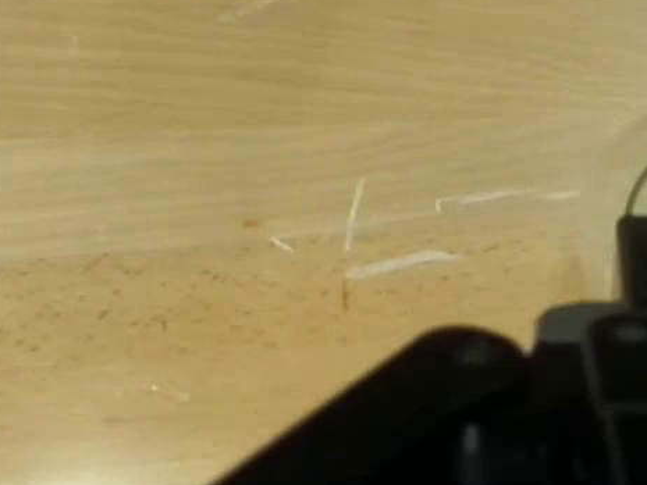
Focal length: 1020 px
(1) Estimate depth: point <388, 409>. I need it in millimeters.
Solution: Close to 115 mm.
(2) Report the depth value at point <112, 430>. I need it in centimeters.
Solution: Depth: 40 cm.
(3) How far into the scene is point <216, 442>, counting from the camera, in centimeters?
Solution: I'd say 41 cm.
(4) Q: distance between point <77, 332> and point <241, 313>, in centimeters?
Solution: About 6 cm.
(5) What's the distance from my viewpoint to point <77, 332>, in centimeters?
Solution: Approximately 39 cm.
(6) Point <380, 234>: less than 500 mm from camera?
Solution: yes
